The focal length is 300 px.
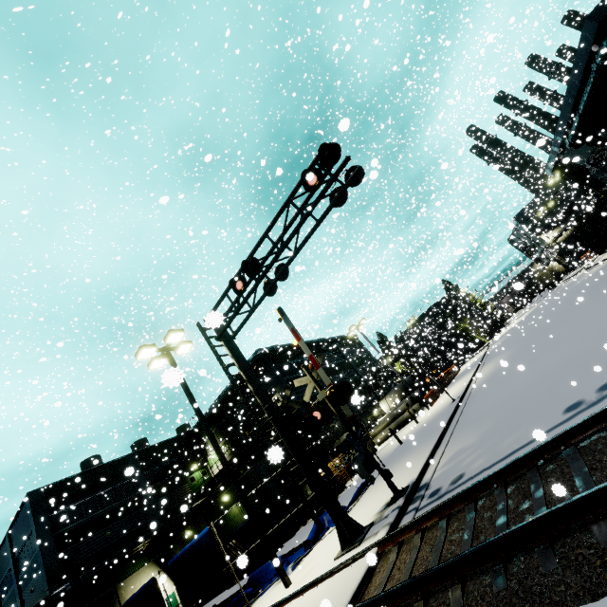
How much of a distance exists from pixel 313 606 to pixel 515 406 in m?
8.25

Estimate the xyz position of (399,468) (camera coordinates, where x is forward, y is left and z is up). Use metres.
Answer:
(13.32, -4.23, -7.22)

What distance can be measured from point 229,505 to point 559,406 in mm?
24233

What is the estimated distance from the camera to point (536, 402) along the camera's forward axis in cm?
888

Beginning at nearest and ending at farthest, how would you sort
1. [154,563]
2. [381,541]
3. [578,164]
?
[381,541] < [154,563] < [578,164]

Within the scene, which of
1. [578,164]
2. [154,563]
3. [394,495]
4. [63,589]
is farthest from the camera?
[578,164]

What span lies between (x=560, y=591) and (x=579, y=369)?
7.77 meters

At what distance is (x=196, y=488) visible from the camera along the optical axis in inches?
1305

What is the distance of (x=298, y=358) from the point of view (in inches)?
1451

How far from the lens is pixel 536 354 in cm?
1522

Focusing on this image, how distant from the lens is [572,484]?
438cm

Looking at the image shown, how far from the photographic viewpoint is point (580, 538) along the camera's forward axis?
3418mm

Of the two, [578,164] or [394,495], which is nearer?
[394,495]

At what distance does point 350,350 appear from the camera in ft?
158

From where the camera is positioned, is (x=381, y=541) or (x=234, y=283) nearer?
(x=381, y=541)

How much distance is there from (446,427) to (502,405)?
3626 mm

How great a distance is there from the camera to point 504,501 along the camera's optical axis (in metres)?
5.21

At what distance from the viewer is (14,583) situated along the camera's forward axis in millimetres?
27344

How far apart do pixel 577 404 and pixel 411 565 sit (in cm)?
502

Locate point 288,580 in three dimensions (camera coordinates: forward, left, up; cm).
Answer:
(961, 47, -878)

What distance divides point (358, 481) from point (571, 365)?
15.8m

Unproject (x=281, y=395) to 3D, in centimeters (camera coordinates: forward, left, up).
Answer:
(3094, 227, -943)

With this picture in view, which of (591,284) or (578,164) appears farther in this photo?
(578,164)
